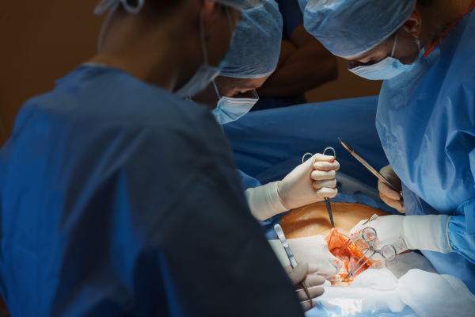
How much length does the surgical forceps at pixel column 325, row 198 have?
202 mm
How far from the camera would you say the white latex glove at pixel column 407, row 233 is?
1124 mm
